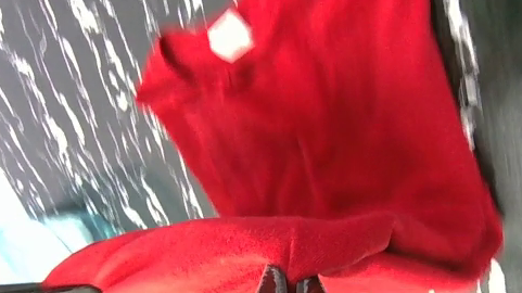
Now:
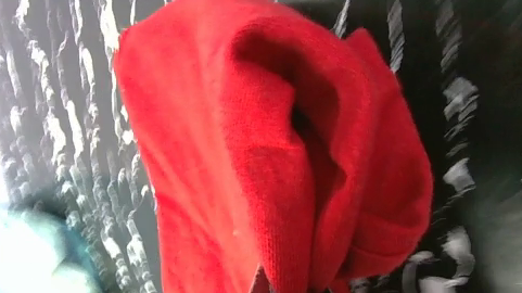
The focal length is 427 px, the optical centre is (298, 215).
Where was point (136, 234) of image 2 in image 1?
[153, 190]
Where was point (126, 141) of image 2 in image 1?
[123, 106]
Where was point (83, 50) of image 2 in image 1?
[65, 41]
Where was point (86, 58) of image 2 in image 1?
[69, 46]
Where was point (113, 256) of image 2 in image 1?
[138, 222]
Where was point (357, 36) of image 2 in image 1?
out of view
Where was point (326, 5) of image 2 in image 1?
out of view
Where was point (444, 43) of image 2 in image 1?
out of view
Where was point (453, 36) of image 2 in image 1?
out of view
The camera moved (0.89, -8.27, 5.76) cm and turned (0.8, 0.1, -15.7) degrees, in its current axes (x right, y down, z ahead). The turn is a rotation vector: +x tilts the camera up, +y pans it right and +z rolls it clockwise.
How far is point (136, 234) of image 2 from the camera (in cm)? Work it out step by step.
In image 1: (153, 190)
Lens distortion: small
With the camera's turn undone = (153, 190) rotated by (-0.8, -0.1, 15.7) degrees = (164, 158)
Parallax in y = 158 - 234 = -76 px
Pixels from centre = 158 - 215 = -57 px
Depth = (focal length * move down - pixels from centre * move ahead) / parallax = (427 * (-8.27) - (-57) * 5.76) / (-76) = (-3531.29 - (-328.32)) / (-76) = -3202.97 / (-76) = 42.1 cm
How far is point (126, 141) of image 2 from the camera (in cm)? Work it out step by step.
In image 1: (123, 106)
Lens distortion: small
With the camera's turn undone = (123, 106) rotated by (-0.8, -0.1, 15.7) degrees = (158, 69)
Parallax in y = 69 - 141 = -72 px
Pixels from centre = 69 - 215 = -146 px
Depth = (focal length * move down - pixels from centre * move ahead) / parallax = (427 * (-8.27) - (-146) * 5.76) / (-72) = (-3531.29 - (-840.96)) / (-72) = -2690.33 / (-72) = 37.4 cm
